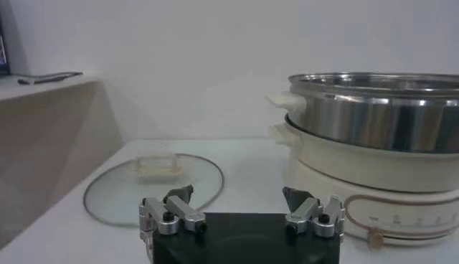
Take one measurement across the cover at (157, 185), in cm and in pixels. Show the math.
Real size ≈ 27.5 cm
Opposite edges: (85, 207), (217, 168)
Size in the image = √((217 − 85)² + (207 − 168)²) = 138 px
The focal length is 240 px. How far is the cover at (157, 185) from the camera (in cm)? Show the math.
Depth = focal length × real size ÷ size in the image = 240 × 27.5 ÷ 138 = 47.8 cm
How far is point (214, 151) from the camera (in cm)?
66.3
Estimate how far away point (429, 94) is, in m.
0.262
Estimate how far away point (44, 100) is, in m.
0.731
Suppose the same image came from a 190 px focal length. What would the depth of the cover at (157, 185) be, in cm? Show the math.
Depth = focal length × real size ÷ size in the image = 190 × 27.5 ÷ 138 = 37.9 cm
